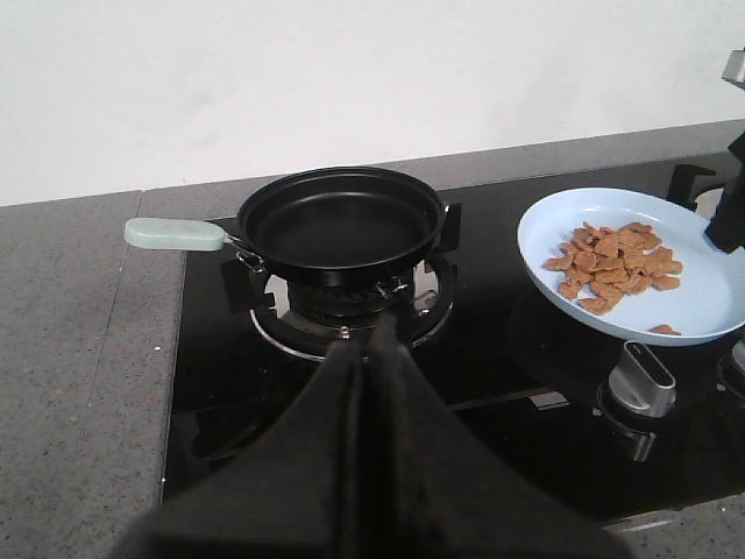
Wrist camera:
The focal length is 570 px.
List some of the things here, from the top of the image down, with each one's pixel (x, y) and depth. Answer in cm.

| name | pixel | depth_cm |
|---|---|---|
| black frying pan | [330, 226] | 47.8 |
| brown food piece | [637, 227] | 51.5 |
| brown food piece | [625, 238] | 50.0 |
| brown food piece | [651, 240] | 50.4 |
| brown food piece | [609, 246] | 49.1 |
| brown food piece | [632, 259] | 48.1 |
| brown food piece | [584, 261] | 48.6 |
| brown food piece | [565, 262] | 49.0 |
| brown food piece | [605, 263] | 48.2 |
| brown food piece | [619, 275] | 47.4 |
| brown food piece | [574, 275] | 48.2 |
| brown food piece | [665, 282] | 47.5 |
| brown food piece | [637, 283] | 47.4 |
| brown food piece | [568, 289] | 46.8 |
| brown food piece | [610, 292] | 46.7 |
| brown food piece | [598, 305] | 45.4 |
| black gas stove | [525, 377] | 41.8 |

